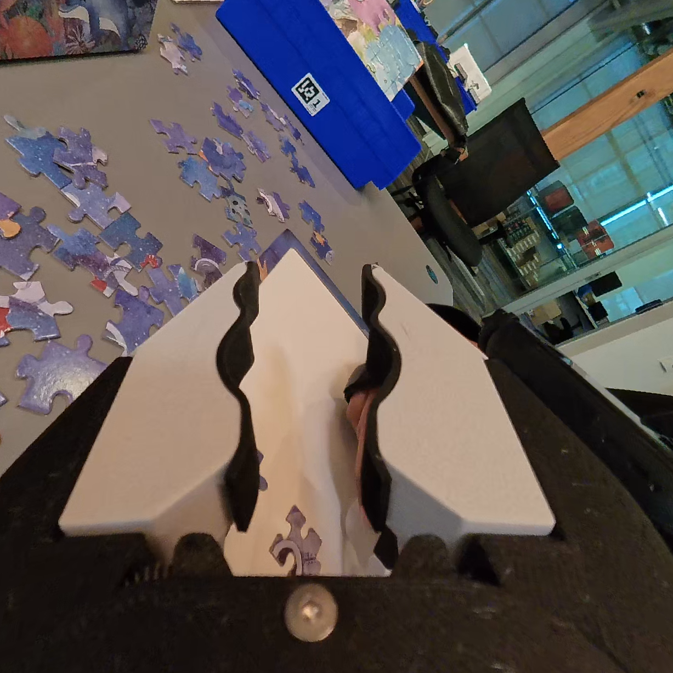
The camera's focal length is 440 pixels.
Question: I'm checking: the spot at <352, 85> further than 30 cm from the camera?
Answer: yes

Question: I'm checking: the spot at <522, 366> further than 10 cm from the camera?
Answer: yes

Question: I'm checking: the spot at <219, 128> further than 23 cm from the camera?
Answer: yes

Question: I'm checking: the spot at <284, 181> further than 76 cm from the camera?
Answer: no

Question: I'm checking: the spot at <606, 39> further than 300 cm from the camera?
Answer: yes

